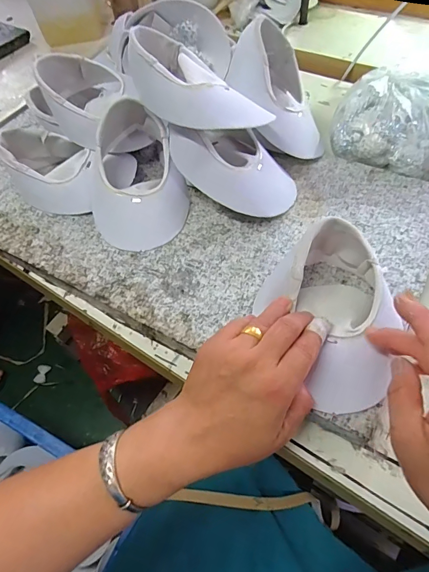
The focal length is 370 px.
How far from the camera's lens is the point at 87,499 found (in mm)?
264

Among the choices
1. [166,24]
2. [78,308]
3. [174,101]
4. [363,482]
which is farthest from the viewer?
[166,24]

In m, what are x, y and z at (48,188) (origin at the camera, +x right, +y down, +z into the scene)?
(-0.193, -0.113, 0.432)

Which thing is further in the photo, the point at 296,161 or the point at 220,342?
the point at 296,161

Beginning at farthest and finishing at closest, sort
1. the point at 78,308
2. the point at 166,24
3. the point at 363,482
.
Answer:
1. the point at 166,24
2. the point at 78,308
3. the point at 363,482

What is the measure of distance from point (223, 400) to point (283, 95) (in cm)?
35.8

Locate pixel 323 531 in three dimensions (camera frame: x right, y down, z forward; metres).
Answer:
(0.140, 0.313, 0.477)

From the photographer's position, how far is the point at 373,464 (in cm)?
28.8

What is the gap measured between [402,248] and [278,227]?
124mm

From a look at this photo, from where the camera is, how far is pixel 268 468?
1.430 feet

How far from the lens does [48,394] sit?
111.0 centimetres

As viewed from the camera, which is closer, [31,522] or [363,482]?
[31,522]

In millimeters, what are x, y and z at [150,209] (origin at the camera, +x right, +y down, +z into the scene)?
(-68, -80, 395)

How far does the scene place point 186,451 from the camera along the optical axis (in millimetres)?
264

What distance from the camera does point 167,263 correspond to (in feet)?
1.256

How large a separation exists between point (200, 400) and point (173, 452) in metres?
0.040

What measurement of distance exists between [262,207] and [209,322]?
14.0cm

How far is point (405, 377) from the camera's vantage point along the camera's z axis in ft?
0.823

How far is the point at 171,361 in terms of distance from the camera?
1.150 feet

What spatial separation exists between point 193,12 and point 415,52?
38.7cm

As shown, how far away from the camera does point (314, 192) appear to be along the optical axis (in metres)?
0.422

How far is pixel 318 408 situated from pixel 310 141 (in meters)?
0.308

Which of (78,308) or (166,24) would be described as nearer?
(78,308)
